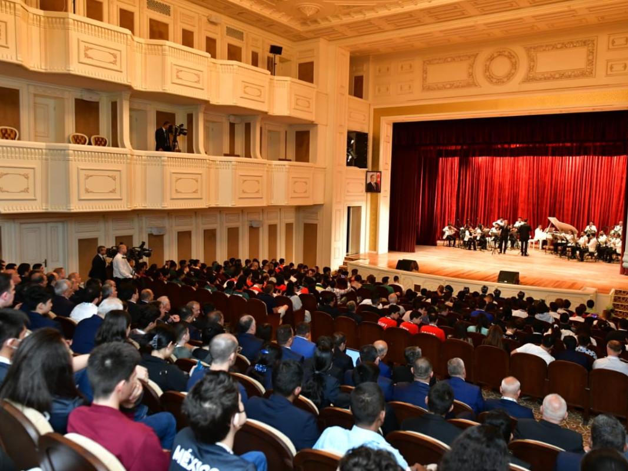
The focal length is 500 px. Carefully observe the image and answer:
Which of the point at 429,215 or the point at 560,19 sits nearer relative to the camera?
the point at 560,19

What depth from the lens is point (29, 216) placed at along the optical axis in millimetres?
11258

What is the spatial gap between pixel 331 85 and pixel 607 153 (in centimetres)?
982

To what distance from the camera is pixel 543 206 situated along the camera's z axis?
21181 millimetres

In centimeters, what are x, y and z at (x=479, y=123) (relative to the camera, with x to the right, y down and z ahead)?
(587, -397, 1761)

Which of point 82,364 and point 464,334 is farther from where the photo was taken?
point 464,334

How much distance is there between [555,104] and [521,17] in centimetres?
278

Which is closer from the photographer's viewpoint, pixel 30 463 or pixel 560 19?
pixel 30 463

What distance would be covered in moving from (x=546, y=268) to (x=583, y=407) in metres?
11.3

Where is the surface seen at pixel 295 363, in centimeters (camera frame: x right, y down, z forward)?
(-12, 83, 323)

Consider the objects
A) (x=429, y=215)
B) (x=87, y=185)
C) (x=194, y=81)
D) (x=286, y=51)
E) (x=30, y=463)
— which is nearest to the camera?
(x=30, y=463)

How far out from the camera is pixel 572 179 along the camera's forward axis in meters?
20.4

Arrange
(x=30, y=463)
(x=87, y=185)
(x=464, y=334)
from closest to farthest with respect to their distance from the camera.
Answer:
(x=30, y=463) → (x=464, y=334) → (x=87, y=185)

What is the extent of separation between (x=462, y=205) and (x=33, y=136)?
17337 mm

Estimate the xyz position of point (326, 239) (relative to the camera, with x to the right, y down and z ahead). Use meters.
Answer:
(0.45, 0.13, 17.40)

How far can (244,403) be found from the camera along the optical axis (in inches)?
128

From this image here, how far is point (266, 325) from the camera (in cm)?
548

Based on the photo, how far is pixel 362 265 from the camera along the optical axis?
1645 centimetres

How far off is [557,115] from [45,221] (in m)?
15.1

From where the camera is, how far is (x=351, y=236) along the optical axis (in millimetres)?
19051

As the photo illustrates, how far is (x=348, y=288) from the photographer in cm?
1078

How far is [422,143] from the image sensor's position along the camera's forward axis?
18961 mm

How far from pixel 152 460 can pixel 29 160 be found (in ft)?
31.7
